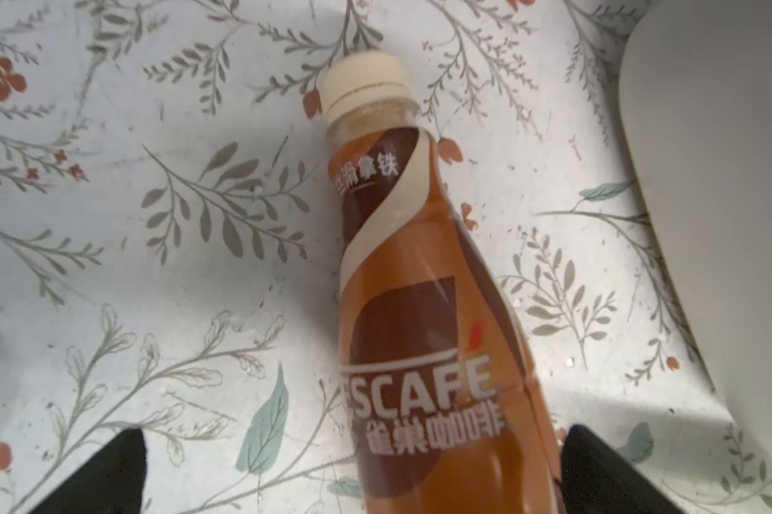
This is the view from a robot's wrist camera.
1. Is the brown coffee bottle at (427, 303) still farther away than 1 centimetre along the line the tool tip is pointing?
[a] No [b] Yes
[b]
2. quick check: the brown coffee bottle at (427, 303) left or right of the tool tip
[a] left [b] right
[b]
